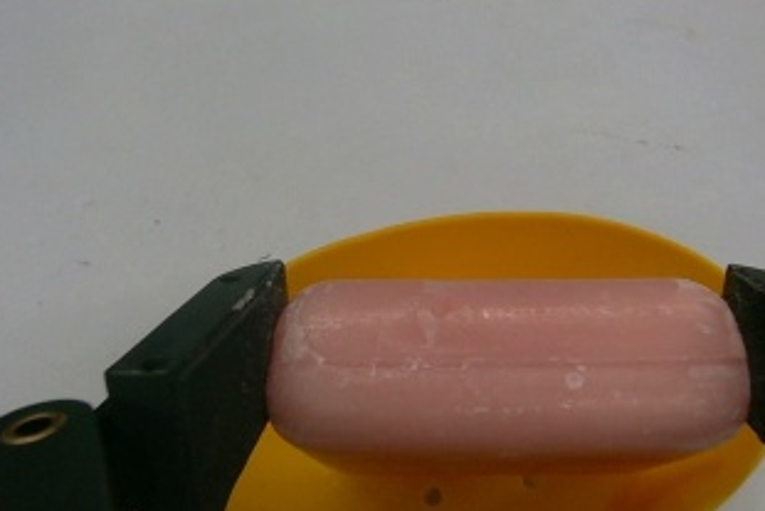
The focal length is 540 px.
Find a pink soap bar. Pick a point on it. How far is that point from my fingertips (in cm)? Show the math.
Where the fingertips would meet: at (495, 297), depth ≈ 11.4 cm
Pink soap bar: at (516, 376), depth ≈ 7.7 cm
Forward = object depth − fingertip depth = 7.7 − 11.4 = -3.7 cm
Right of the fingertips ≈ 0.0 cm
Down from the fingertips ≈ 0.9 cm
Total distance = √(forward² + right² + down²) = √((-3.7)² + 0.0² + 0.9²) = 3.8 cm
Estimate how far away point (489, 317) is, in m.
0.080
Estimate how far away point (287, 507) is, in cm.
13.3
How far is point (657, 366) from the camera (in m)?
0.078
